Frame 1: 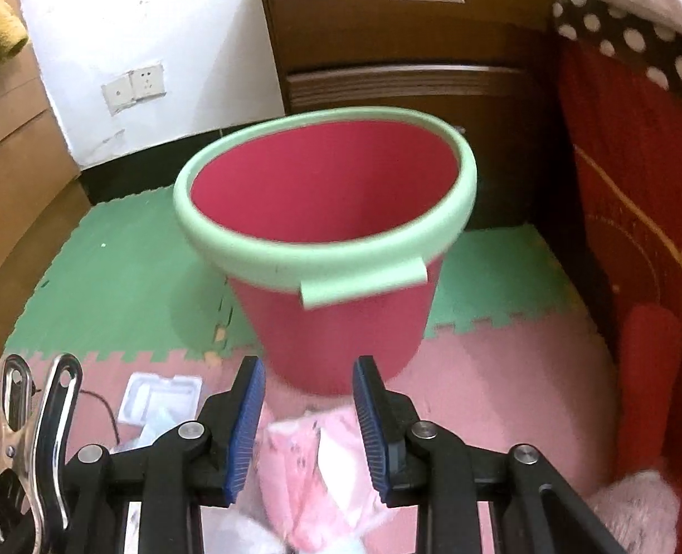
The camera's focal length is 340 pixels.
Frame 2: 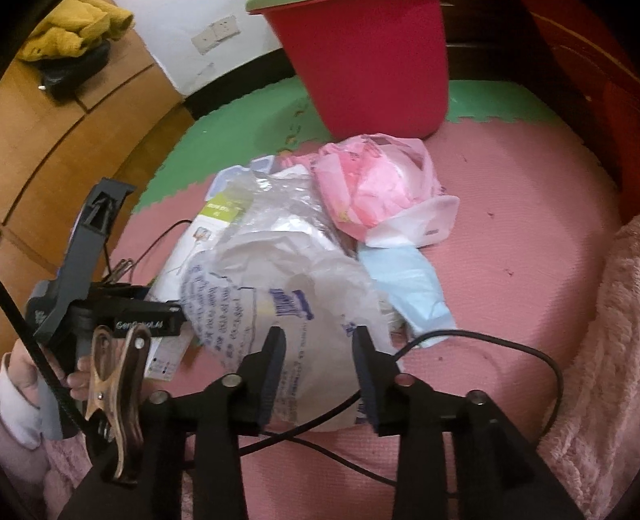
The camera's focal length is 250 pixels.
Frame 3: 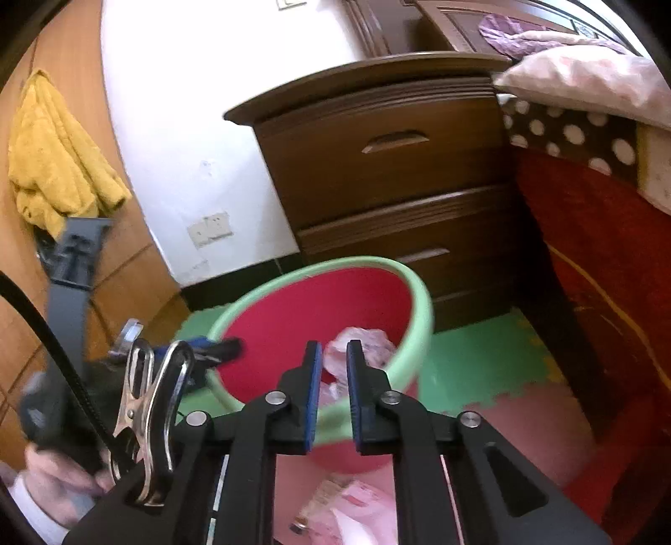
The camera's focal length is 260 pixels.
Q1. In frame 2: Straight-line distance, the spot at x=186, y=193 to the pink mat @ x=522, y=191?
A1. 0.59 m

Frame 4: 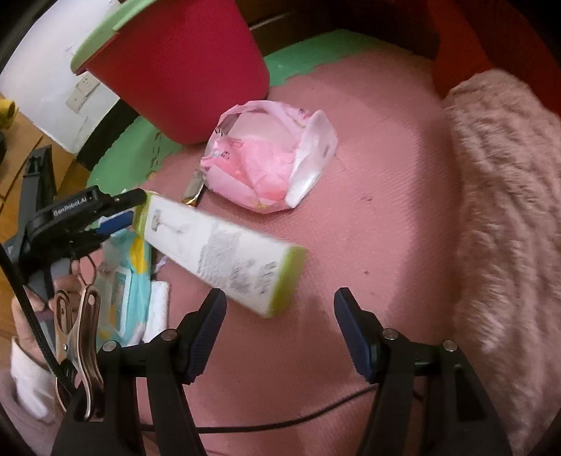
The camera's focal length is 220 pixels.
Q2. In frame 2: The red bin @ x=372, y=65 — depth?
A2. 0.19 m

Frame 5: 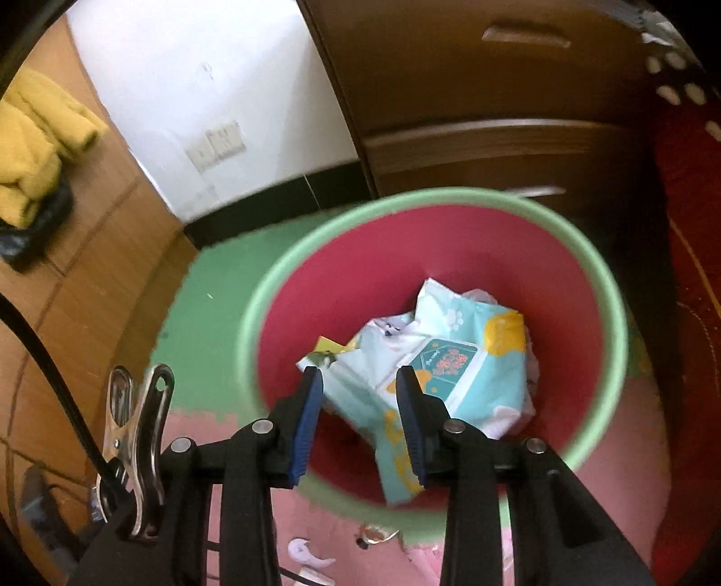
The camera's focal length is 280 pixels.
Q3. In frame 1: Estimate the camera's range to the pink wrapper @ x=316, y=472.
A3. 0.24 m

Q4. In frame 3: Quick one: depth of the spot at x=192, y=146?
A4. 0.66 m

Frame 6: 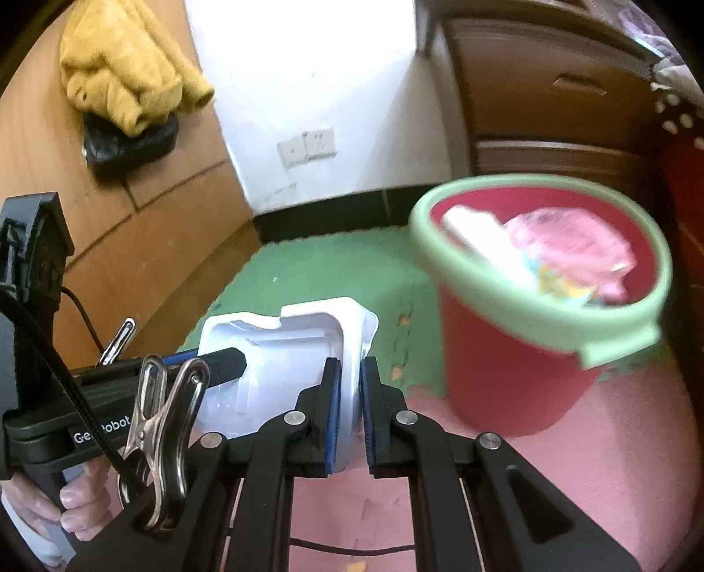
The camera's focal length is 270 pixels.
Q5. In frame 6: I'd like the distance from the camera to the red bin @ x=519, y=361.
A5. 0.17 m

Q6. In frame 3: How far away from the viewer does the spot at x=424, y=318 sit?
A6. 0.21 m

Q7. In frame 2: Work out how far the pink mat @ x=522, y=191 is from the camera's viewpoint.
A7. 0.22 m

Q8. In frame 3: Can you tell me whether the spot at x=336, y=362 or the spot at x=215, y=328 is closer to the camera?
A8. the spot at x=215, y=328

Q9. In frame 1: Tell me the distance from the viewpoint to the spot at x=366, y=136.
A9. 0.35 m

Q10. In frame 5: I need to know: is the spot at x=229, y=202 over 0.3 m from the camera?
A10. yes

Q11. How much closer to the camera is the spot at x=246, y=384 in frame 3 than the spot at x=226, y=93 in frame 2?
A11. 0.48 m

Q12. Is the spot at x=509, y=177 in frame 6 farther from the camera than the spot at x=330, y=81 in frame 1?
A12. no

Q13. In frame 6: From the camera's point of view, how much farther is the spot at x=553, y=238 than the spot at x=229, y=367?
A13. 0.04 m

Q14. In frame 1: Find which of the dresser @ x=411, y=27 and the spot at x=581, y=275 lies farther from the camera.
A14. the spot at x=581, y=275

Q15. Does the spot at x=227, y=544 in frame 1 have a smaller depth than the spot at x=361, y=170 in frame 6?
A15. yes

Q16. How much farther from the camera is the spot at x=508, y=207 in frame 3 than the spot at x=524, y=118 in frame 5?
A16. 0.16 m

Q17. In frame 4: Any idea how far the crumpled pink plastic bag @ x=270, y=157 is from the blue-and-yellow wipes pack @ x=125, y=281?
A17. 0.23 m

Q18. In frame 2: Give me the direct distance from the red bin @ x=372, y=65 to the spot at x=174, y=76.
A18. 0.95 m

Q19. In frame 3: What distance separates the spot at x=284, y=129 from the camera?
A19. 0.33 m

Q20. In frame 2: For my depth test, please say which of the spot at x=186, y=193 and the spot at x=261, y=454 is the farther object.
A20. the spot at x=186, y=193

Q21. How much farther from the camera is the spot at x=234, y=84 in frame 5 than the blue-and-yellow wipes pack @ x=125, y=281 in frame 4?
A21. 0.22 m

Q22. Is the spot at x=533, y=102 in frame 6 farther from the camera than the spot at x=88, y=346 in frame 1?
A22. no

